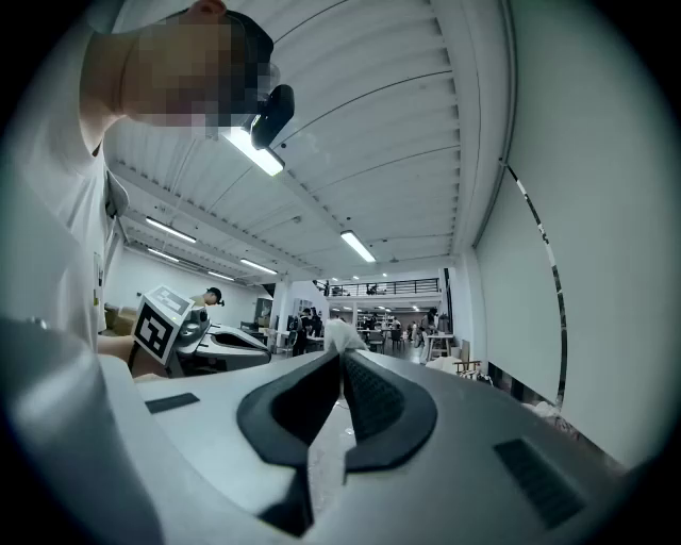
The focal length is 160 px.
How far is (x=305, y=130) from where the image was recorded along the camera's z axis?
1186 mm

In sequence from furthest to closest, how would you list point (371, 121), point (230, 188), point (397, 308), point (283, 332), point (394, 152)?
point (397, 308), point (283, 332), point (230, 188), point (394, 152), point (371, 121)

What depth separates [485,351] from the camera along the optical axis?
175.7 centimetres

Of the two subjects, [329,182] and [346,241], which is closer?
[329,182]

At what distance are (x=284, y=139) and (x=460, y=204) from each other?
224.3cm

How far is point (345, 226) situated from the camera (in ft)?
8.806

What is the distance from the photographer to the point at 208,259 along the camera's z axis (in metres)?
4.369

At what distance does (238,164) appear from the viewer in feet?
4.877

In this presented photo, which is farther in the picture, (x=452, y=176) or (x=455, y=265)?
(x=455, y=265)

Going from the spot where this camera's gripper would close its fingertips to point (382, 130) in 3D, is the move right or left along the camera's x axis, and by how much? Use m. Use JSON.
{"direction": "right", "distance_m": 0.356}

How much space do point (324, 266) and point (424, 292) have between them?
11.725 feet

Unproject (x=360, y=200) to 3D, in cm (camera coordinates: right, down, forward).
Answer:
(22.5, -95.0, 208.6)

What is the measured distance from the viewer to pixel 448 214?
2140mm

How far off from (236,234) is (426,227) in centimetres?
353.2

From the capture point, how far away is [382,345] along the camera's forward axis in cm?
469.8

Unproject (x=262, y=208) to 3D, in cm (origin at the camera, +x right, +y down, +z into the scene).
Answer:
(-126.8, -97.1, 226.5)

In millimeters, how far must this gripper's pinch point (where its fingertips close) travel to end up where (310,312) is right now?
4668

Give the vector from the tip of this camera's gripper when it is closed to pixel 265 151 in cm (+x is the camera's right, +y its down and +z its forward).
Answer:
(-61.7, -100.1, 93.4)

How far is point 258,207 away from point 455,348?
4671mm

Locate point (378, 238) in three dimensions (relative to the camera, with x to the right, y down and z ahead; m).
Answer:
(0.665, -0.602, 3.022)

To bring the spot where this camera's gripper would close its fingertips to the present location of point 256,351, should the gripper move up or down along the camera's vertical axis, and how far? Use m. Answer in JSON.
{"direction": "down", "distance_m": 0.068}

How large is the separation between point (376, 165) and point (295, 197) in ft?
3.382

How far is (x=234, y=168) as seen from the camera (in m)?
1.536

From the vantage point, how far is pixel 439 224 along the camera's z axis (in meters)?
2.385

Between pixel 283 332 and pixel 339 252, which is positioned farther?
pixel 283 332

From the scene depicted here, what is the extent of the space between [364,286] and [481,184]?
4.635 metres

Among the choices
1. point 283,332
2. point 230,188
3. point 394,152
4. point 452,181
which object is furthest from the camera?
point 283,332
